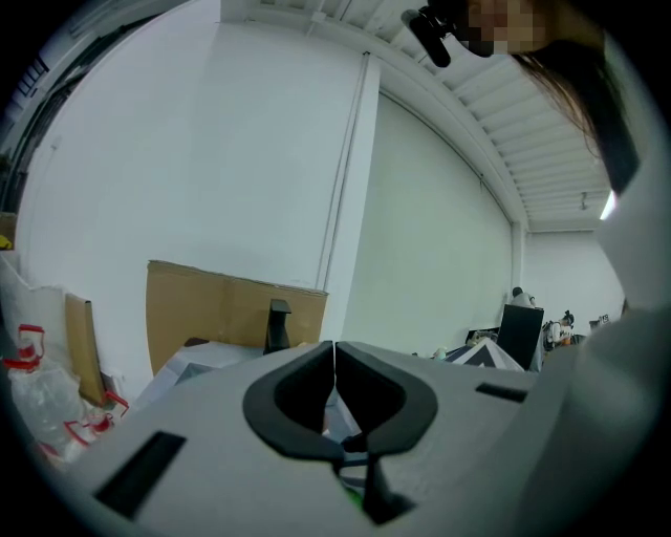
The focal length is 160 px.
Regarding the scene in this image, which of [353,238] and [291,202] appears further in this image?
[353,238]

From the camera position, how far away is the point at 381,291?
2.833 feet

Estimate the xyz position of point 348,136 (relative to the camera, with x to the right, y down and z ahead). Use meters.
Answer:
(0.060, -0.563, 0.585)

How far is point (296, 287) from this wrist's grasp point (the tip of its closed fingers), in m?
0.406

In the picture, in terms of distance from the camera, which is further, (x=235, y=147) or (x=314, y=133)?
(x=314, y=133)

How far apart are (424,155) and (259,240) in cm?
135.8

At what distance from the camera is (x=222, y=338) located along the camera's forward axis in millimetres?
401

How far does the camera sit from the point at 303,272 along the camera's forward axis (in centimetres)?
53.3

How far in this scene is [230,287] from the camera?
0.419 meters

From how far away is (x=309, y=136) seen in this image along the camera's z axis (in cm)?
52.7

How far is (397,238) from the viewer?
90.3cm

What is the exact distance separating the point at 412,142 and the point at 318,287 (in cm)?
130.2

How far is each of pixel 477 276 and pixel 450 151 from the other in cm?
136.9

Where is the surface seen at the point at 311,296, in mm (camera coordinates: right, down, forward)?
(-75, 105, 506)

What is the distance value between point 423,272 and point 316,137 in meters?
0.998

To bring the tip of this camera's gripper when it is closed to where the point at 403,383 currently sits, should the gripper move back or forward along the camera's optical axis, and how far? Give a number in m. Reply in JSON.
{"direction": "back", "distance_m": 0.059}

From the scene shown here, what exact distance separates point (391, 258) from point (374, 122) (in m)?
0.732

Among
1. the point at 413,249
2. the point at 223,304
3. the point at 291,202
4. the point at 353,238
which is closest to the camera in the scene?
the point at 223,304

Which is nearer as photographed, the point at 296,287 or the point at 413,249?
the point at 296,287

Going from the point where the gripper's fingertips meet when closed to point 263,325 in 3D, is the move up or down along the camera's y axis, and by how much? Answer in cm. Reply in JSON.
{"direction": "down", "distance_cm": 13.8}

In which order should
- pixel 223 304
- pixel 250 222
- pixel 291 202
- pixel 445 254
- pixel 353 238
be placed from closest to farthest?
pixel 223 304
pixel 250 222
pixel 291 202
pixel 353 238
pixel 445 254

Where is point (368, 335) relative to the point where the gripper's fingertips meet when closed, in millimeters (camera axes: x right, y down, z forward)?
(182, 349, 731)

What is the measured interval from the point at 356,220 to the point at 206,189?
0.537m

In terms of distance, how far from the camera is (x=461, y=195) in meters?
1.242

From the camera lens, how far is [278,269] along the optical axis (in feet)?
1.643

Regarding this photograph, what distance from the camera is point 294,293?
48.6 centimetres

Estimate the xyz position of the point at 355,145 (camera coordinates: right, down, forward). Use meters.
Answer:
(0.088, -0.502, 0.570)
